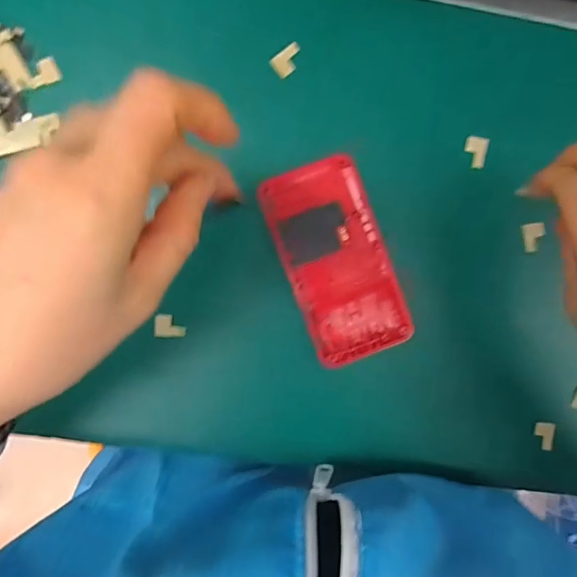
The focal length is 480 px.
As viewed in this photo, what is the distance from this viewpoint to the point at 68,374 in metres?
0.163

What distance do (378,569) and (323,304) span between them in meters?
0.151

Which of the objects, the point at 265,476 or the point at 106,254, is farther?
the point at 265,476

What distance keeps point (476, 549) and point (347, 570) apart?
0.255 feet

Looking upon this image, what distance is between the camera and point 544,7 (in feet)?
1.019

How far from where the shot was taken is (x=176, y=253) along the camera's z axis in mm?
175

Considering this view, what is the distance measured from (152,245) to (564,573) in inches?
9.25

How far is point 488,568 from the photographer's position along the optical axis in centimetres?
21.4

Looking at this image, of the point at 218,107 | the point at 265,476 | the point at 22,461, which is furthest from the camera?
the point at 22,461

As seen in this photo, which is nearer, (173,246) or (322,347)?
(173,246)

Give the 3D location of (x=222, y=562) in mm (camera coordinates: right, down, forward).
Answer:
(-28, 119, 207)

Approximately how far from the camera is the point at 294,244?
0.299 meters

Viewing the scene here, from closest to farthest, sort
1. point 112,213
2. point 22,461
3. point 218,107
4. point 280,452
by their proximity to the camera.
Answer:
point 112,213 → point 218,107 → point 280,452 → point 22,461

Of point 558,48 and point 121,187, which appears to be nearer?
point 121,187

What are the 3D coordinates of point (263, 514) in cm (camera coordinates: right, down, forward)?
(-1.2, 11.5, 24.2)

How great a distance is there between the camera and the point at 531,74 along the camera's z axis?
1.095 feet

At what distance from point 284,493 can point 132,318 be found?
15.0cm

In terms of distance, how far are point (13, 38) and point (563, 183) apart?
31.5 cm

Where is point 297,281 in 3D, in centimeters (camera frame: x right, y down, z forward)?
(0.6, -0.4, 29.8)

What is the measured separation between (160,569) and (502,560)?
15.7cm

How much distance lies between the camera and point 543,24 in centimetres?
32.0

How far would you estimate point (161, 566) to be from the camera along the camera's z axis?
0.208 metres

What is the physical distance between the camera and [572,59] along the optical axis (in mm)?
316
